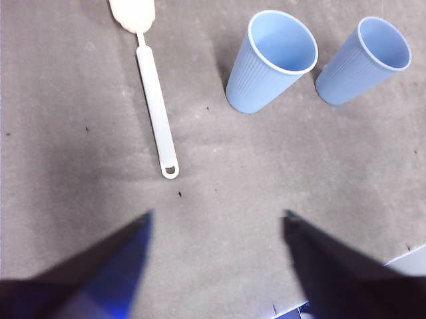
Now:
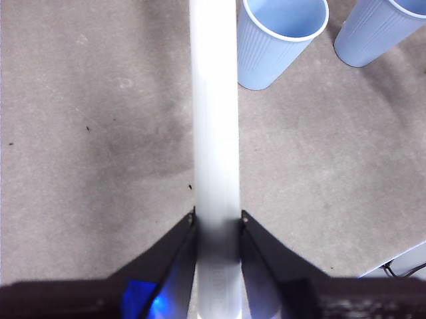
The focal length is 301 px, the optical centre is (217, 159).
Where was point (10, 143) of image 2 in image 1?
[8, 134]
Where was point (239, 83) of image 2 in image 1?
[231, 105]
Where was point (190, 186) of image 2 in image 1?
[179, 193]
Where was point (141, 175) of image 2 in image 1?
[134, 178]
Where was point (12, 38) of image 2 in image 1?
[21, 35]
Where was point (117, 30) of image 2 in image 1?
[124, 43]
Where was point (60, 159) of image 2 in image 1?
[56, 155]
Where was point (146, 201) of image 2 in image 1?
[136, 203]
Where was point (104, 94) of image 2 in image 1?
[106, 98]
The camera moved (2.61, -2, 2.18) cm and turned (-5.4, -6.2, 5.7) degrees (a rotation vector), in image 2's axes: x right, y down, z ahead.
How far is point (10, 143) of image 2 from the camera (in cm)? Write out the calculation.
Same point in image 1: (8, 134)
Lens distortion: small
With the camera's turn undone = (8, 134) rotated by (5.4, 6.2, -5.7) degrees = (49, 126)
Disparity in x = 49 − 10 = 39 px
Pixels from centre = 49 − 217 = -168 px
Depth = (focal length × move right − pixels from centre × move ahead) / disparity = (301 × 2.61 − (-168) × 2.18) / 39 = (785.61 − (-366.24)) / 39 = 1151.85 / 39 = 29.5 cm
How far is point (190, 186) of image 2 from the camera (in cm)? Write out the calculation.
Same point in image 1: (179, 193)
Lens distortion: small
With the camera's turn undone = (179, 193) rotated by (5.4, 6.2, -5.7) degrees = (214, 166)
Disparity in x = 214 − 190 = 24 px
Pixels from centre = 214 − 217 = -3 px
Depth = (focal length × move right − pixels from centre × move ahead) / disparity = (301 × 2.61 − (-3) × 2.18) / 24 = (785.61 − (-6.54)) / 24 = 792.15 / 24 = 33.0 cm
